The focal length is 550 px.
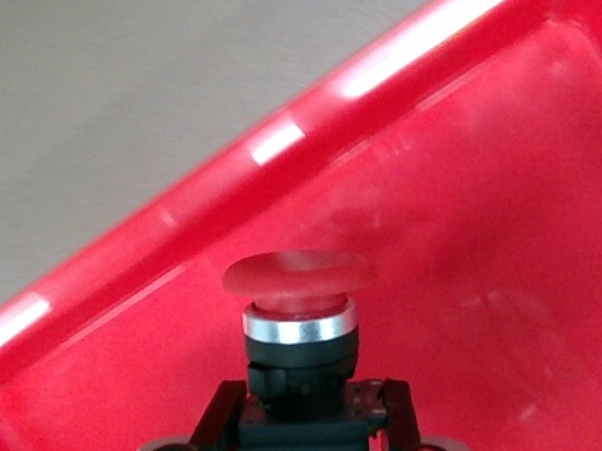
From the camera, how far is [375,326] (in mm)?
212

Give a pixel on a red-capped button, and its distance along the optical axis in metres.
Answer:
(298, 307), 0.137 metres

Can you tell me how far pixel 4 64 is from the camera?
22.2cm

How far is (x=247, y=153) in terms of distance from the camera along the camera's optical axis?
0.181 m

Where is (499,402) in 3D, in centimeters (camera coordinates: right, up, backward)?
(7.7, -6.9, -20.9)

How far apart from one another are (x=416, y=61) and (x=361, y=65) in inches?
0.69

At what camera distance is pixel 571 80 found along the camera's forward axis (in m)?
0.183

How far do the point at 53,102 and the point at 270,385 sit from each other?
151mm

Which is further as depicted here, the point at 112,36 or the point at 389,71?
the point at 112,36

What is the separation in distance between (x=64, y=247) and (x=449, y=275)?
0.154 m

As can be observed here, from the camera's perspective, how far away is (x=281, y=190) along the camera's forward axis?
0.674 ft

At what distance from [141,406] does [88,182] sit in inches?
3.74

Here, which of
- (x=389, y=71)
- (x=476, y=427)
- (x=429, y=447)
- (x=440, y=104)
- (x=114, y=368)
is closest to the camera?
(x=429, y=447)

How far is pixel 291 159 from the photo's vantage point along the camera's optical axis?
0.612 ft

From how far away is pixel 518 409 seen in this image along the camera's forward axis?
20.9 cm

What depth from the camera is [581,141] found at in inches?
7.34

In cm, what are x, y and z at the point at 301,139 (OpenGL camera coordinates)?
(0.0, 2.8, -17.9)

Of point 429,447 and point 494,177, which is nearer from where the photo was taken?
point 429,447
